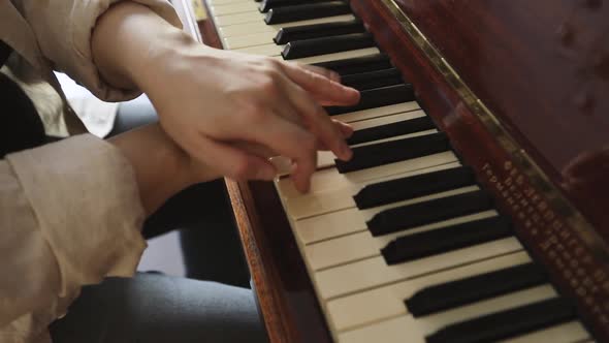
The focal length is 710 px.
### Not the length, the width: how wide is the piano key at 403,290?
2.1 cm

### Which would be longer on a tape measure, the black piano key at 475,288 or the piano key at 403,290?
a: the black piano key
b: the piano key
b

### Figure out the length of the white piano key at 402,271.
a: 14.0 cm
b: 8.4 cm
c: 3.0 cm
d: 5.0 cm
a

